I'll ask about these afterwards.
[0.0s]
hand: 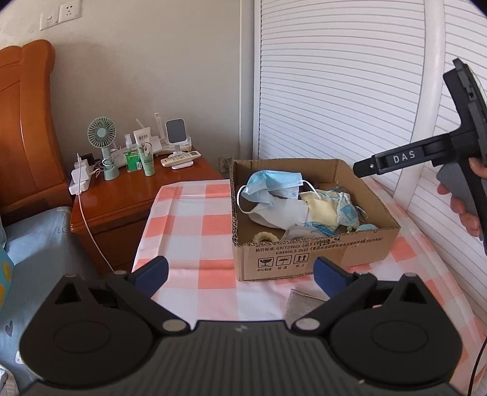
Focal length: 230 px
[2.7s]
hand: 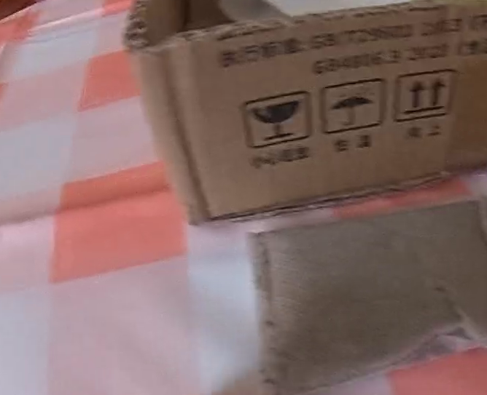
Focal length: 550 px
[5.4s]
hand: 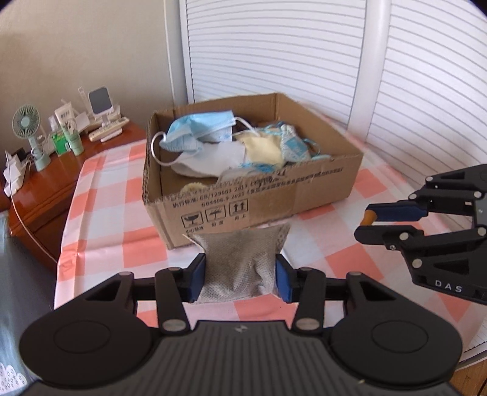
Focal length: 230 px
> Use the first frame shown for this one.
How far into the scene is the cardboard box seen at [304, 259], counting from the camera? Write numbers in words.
twenty-nine centimetres
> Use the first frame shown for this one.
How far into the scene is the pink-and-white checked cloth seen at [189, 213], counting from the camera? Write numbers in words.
forty-four centimetres
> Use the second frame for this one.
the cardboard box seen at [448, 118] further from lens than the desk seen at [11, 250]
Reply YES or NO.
NO
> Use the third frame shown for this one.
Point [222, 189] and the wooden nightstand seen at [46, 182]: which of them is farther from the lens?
the wooden nightstand seen at [46, 182]
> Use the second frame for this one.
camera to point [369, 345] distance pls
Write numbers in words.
fifteen centimetres
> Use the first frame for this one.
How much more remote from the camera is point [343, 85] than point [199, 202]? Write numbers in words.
nine centimetres
